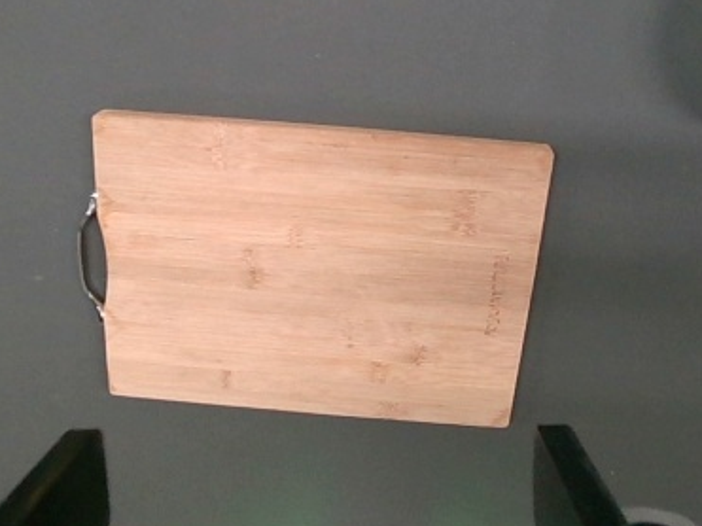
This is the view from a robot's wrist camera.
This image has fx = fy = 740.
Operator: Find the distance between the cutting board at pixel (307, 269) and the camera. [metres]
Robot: 0.557
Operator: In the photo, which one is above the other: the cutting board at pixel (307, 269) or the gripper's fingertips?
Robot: the cutting board at pixel (307, 269)
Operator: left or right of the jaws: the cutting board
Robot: left
